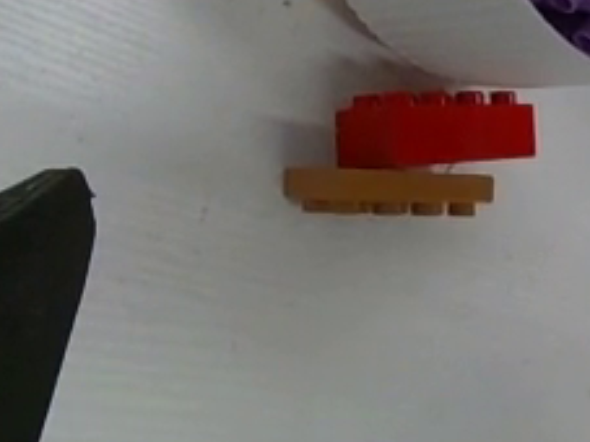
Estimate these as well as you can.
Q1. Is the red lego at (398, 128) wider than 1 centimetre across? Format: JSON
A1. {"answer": true}

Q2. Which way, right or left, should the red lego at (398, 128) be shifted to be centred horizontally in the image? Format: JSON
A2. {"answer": "left"}

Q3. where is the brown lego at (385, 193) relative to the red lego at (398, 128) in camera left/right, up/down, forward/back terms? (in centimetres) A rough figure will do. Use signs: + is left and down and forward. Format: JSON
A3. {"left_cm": 0, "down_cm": 2, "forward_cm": 0}

